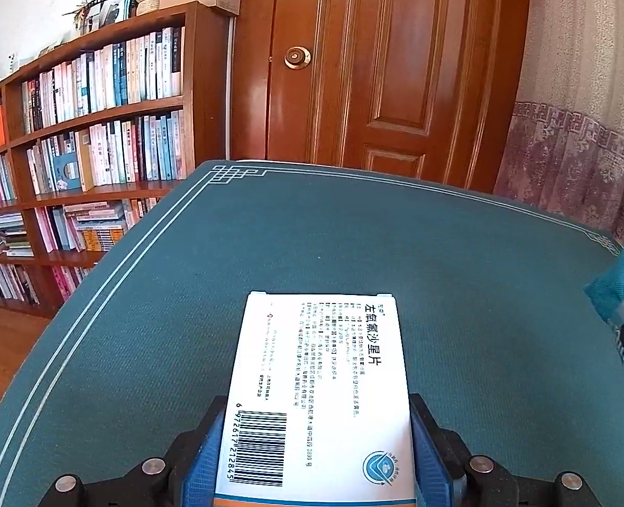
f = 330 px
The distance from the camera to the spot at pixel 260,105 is 91.7 centimeters.
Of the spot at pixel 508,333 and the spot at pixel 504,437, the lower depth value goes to the spot at pixel 504,437.
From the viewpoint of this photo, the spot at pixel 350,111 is 89.5 centimeters away.
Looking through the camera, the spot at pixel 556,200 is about 53.6 centimeters away.
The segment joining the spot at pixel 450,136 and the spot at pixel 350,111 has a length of 31.1 centimeters.
